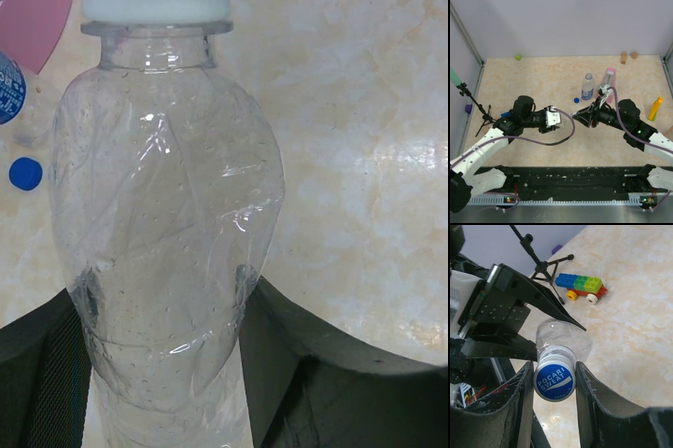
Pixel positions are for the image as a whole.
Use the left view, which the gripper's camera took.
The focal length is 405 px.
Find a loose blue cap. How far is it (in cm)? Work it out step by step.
Pixel: (24, 174)
Endpoints: (11, 165), (39, 181)
Size in pixels = sqrt((39 - 11)^2 + (181 - 165)^2) = 32 px
Physical size ≈ 3.1 cm
Depth = focal length * physical size / size in pixels = 405 * 3.1 / 32 = 39.2 cm
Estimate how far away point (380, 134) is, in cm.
28.9
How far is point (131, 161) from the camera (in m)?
0.104
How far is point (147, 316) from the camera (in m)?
0.110
